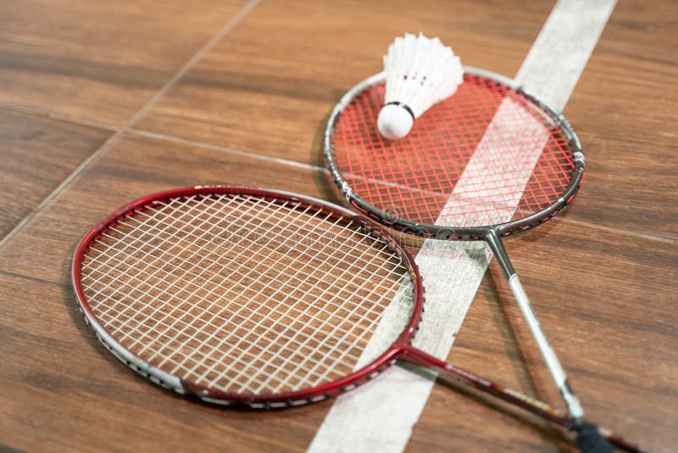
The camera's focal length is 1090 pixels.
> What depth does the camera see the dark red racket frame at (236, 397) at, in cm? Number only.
66.6
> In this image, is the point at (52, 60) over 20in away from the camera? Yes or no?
Yes.
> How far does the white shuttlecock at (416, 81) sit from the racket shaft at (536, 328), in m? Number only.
0.232
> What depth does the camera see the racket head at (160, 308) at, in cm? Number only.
73.7
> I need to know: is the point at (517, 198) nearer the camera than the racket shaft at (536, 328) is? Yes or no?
No.
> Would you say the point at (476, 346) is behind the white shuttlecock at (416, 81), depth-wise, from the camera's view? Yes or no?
No.
